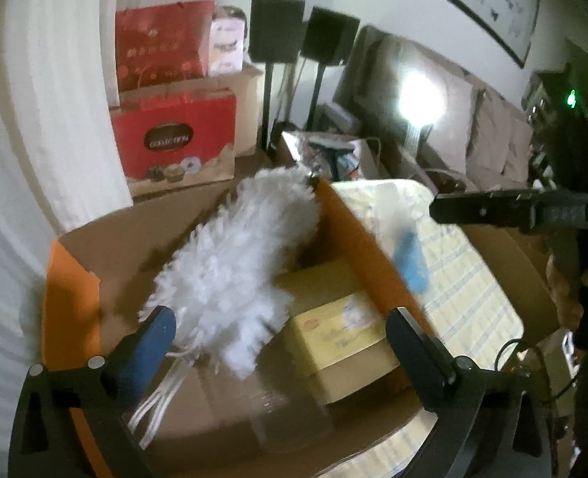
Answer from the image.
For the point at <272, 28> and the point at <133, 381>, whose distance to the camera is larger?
the point at <272, 28>
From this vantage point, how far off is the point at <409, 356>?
8.3 cm
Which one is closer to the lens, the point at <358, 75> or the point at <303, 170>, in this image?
the point at <303, 170>
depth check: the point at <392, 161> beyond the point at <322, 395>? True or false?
true
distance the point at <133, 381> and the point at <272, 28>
78.6 cm
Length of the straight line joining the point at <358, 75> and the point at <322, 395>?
118.6 cm
